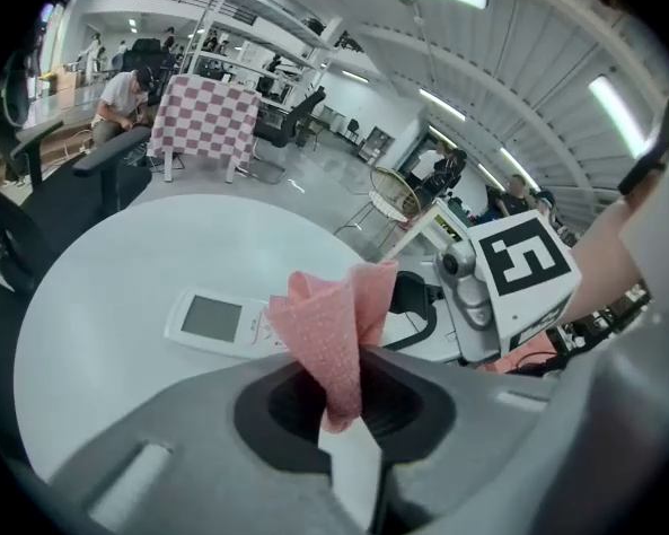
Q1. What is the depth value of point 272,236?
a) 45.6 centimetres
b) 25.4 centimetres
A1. b

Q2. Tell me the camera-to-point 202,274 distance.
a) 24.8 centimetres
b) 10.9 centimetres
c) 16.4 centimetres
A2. c

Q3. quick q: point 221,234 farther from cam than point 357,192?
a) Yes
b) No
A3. b

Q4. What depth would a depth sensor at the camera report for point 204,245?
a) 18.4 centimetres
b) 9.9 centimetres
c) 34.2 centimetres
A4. a

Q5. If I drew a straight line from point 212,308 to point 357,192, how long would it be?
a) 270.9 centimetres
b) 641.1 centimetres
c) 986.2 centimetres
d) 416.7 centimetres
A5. a

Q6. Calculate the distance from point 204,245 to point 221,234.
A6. 3.0 centimetres

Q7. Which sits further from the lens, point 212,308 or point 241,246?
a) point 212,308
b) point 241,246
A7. b

